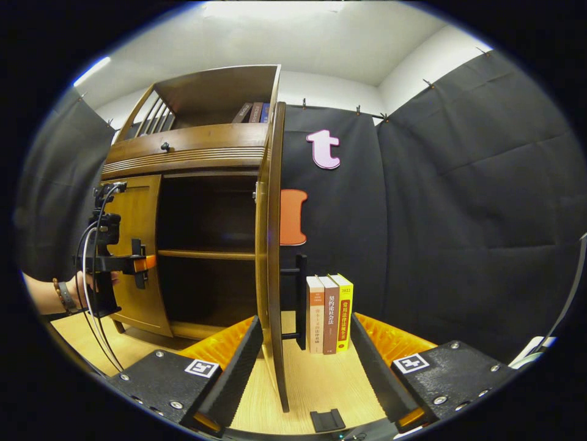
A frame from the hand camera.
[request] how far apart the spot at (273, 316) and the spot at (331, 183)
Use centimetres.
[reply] 97.8 cm.
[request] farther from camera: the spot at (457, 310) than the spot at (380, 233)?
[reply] No.
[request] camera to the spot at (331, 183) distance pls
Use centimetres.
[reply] 105.2 cm.
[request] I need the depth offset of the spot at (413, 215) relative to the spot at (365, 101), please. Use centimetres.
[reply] -80.3 cm.
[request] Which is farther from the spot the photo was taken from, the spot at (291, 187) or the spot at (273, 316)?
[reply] The spot at (291, 187).
